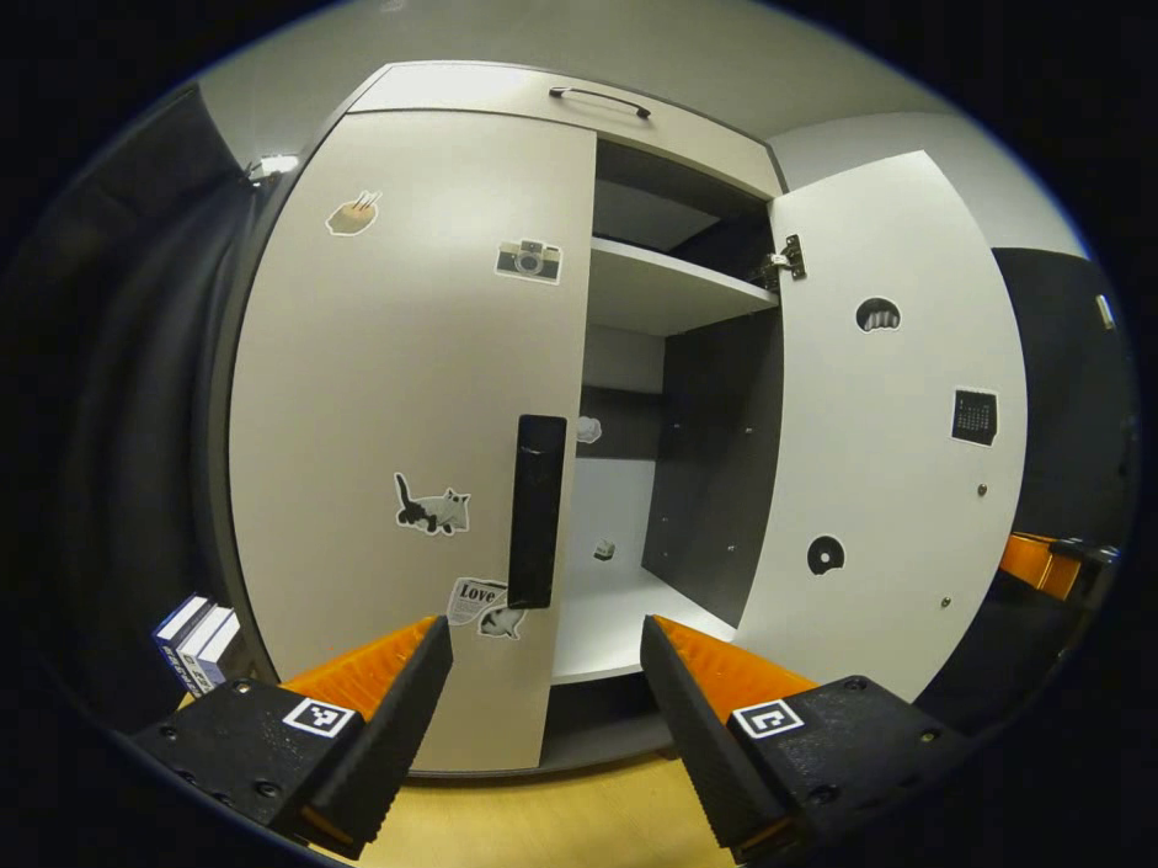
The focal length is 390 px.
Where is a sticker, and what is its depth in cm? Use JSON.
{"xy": [437, 512], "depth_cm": 25.7}
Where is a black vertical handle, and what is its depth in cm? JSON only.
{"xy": [542, 429], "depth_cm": 23.1}
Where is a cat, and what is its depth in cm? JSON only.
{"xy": [497, 626], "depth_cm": 28.0}
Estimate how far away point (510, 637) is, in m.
0.28
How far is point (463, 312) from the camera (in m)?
0.25
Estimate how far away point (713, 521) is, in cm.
48.8
